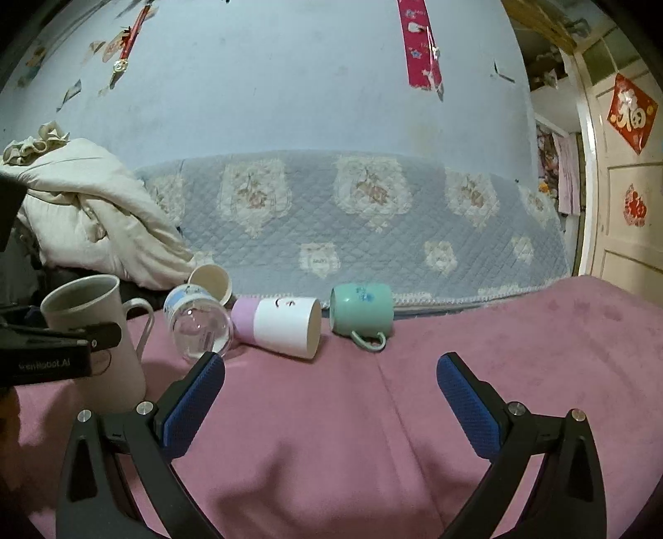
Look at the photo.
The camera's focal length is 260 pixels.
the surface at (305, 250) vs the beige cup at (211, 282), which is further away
Looks like the surface at (305, 250).
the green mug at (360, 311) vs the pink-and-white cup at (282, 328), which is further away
Looks like the green mug.
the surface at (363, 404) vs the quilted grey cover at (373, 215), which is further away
Looks like the quilted grey cover at (373, 215).
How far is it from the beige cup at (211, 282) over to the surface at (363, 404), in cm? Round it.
Roughly 33cm in a straight line.
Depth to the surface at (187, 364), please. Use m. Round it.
It's about 0.25m away.
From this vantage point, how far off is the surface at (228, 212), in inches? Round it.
23in or so.
